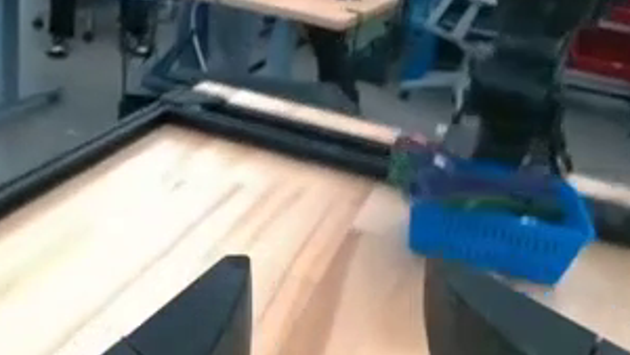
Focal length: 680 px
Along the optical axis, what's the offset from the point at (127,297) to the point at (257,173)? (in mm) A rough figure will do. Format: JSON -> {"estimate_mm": 226}
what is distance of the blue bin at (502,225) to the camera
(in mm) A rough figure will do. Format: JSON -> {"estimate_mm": 560}
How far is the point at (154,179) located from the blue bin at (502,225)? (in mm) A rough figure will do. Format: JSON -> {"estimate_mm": 310}
